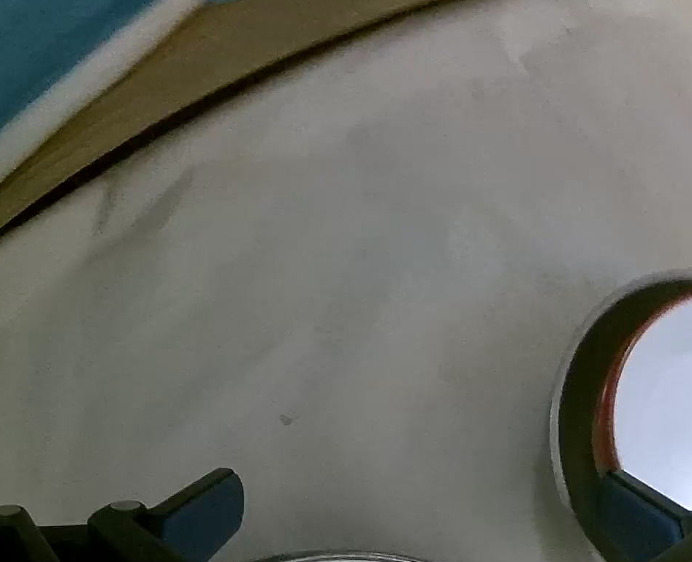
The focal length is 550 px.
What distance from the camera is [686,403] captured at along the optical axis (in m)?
0.146

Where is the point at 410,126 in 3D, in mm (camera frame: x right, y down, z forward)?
(31, -80, 274)

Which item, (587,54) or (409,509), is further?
(587,54)

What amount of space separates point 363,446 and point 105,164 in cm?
20.0

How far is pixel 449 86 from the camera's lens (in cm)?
28.6

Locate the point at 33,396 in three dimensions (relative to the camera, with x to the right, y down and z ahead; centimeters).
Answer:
(-15.0, 4.9, 22.6)

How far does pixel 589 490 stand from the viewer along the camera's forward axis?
0.136m

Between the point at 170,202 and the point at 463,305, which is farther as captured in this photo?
the point at 170,202

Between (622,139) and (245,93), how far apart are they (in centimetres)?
20.3

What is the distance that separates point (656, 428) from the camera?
0.472ft

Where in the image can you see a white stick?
[47, 118]

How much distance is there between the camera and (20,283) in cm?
24.4

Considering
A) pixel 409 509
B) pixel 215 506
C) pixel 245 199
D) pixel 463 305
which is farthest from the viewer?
pixel 245 199

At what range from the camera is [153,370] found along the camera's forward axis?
22.6cm

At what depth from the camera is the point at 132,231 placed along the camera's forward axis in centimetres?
26.2

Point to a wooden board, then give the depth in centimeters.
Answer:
(267,31), 24.1 centimeters

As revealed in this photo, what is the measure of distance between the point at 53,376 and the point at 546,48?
32.4 centimetres

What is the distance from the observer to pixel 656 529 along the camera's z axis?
0.095 metres

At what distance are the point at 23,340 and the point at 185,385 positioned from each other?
9.8 cm

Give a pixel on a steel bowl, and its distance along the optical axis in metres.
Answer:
[575,417], 0.148 metres
